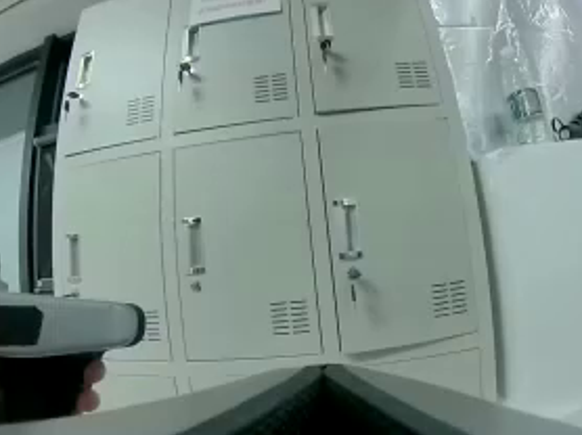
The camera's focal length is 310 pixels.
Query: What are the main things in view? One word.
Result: Lockers
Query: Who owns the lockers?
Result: The photo doesn't show who owns the lockers.
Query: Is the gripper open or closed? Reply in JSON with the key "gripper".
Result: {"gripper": "unclear"}
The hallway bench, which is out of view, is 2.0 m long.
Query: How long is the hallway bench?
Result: The hallway bench is 2.0 m long.
